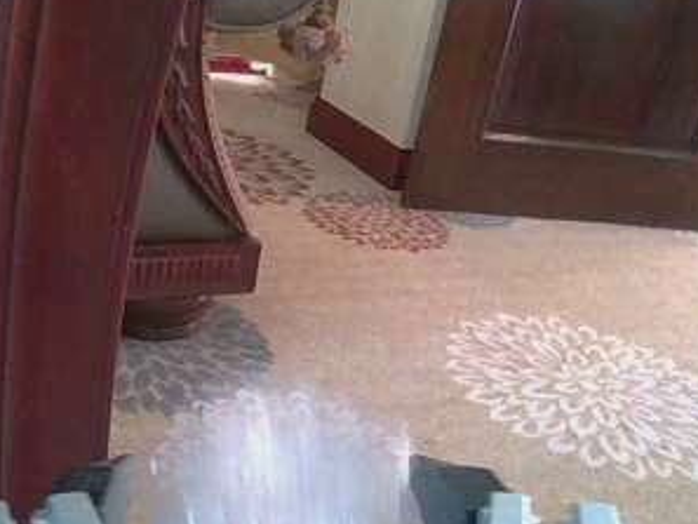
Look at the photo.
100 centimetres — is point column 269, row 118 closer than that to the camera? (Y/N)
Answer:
N
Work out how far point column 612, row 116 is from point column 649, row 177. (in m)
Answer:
0.19 metres
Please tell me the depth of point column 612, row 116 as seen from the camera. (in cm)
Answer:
204 centimetres
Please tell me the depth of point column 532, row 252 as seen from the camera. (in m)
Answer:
1.85 metres
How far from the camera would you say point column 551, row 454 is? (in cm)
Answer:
122 centimetres
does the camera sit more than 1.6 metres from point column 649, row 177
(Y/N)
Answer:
Y
